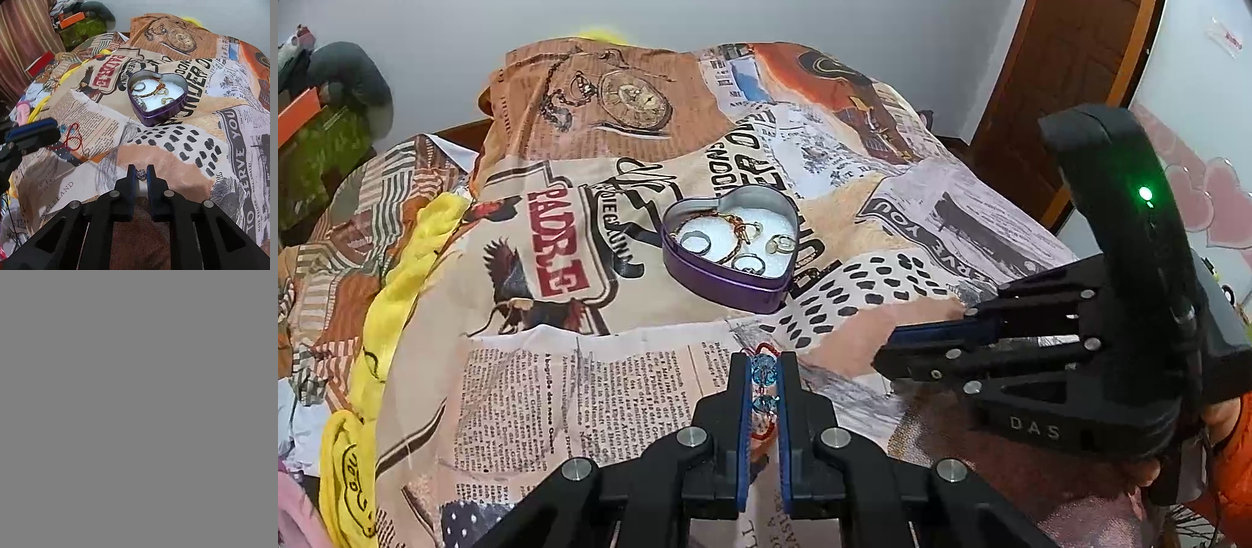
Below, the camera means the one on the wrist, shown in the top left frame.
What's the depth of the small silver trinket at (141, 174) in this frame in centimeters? approx. 12.1 cm
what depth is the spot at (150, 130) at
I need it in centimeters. approx. 18.1 cm
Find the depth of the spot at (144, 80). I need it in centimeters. approx. 21.5 cm
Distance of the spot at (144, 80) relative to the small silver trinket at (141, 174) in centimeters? approx. 16.5 cm
